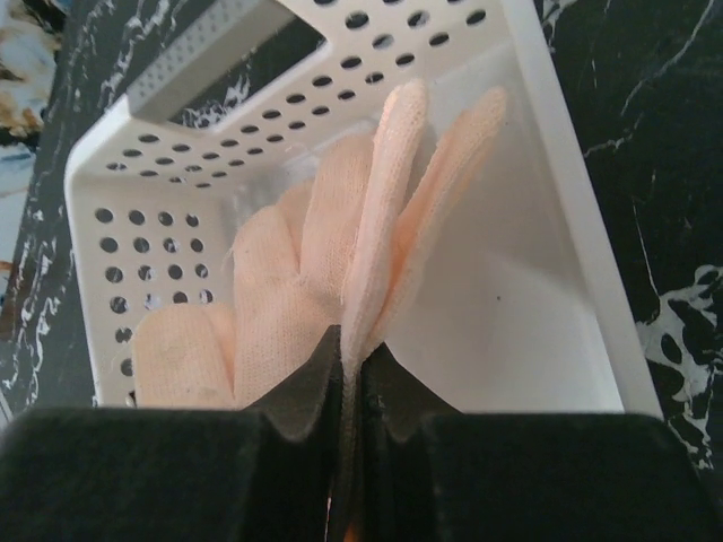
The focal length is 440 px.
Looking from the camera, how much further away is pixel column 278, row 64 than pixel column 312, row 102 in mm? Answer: 54
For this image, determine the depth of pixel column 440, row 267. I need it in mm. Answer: 187
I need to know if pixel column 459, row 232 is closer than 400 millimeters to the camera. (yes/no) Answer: Yes.
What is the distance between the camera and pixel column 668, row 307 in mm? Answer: 144
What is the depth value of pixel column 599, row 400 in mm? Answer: 154
